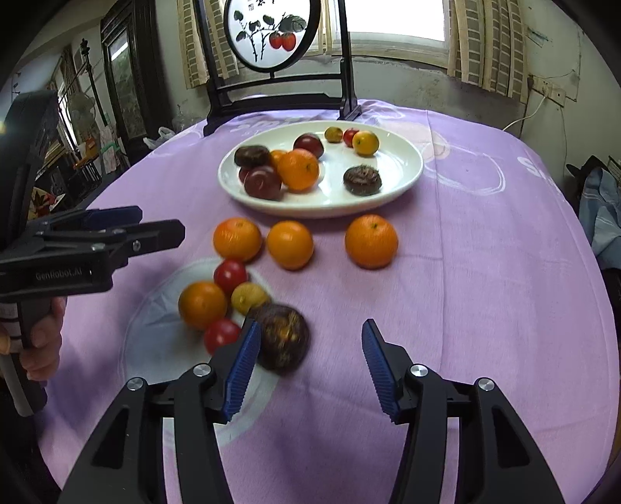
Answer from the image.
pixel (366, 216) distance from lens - 19 centimeters
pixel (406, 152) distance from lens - 28 centimeters
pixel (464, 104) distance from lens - 69 centimeters
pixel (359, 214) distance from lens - 23 centimeters
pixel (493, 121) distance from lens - 67 centimeters
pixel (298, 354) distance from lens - 14 centimeters
